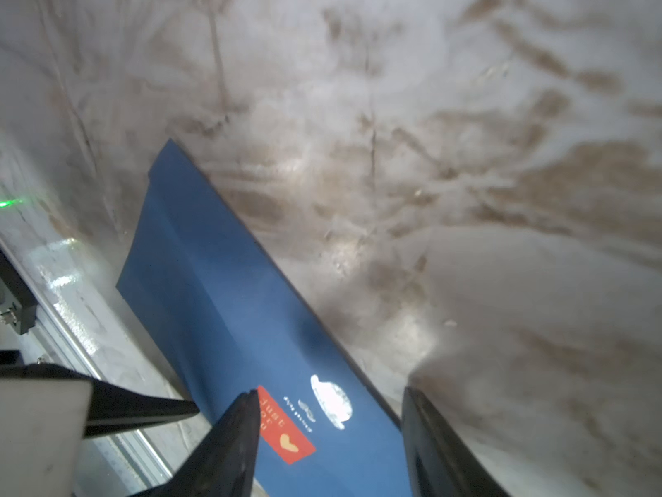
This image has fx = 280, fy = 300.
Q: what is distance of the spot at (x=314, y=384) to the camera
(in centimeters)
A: About 11.2 centimeters
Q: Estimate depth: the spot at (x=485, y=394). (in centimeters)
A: About 8.1 centimeters
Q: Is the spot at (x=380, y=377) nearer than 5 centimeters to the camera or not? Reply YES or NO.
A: NO
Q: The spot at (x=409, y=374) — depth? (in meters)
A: About 0.091 meters
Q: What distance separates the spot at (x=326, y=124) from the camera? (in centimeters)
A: About 7.7 centimeters
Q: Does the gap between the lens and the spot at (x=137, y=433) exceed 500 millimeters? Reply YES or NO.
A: NO
